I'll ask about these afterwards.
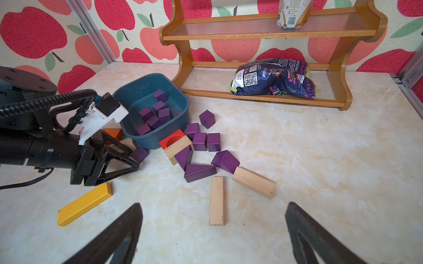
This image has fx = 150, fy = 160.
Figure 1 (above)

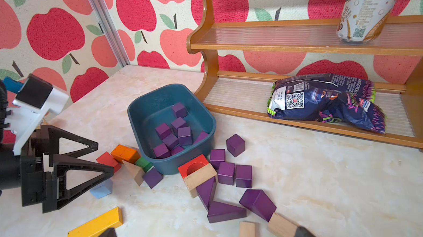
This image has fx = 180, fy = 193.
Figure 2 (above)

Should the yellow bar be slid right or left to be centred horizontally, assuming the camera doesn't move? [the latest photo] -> Right
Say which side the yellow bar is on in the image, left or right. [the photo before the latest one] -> Left
